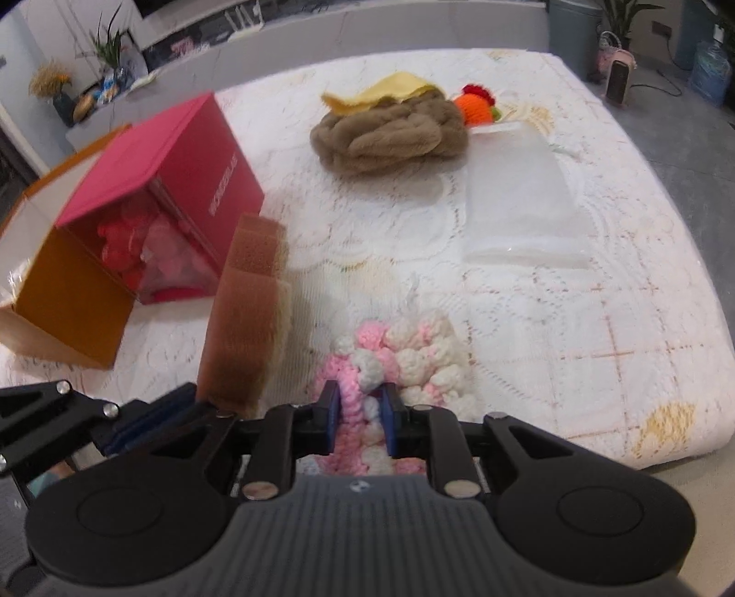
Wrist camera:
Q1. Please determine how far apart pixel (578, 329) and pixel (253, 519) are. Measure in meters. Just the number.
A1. 0.206

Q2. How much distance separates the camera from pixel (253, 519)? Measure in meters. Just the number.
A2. 0.049

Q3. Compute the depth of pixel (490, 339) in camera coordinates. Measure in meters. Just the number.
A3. 0.196

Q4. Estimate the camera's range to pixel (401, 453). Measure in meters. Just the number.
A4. 0.090

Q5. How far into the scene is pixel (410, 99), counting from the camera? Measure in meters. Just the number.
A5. 0.252

